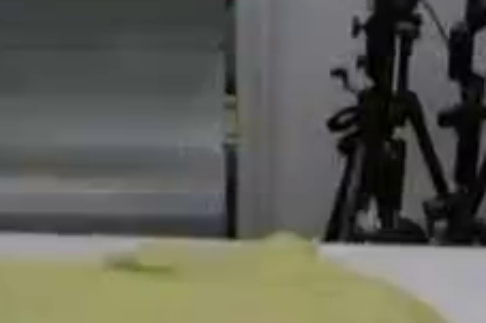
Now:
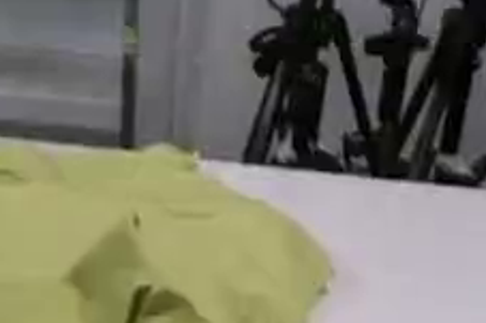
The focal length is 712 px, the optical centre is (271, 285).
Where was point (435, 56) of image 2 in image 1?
out of view
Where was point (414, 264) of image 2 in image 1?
out of view
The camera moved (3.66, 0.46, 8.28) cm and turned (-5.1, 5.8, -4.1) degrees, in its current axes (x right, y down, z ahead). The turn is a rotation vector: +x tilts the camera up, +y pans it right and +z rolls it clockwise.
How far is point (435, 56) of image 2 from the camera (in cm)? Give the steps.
Match in image 1: out of view, so can't triangulate
Depth ≈ 113.0 cm
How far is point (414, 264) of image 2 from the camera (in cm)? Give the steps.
Match in image 1: out of view, so can't triangulate
Depth ≈ 41.1 cm
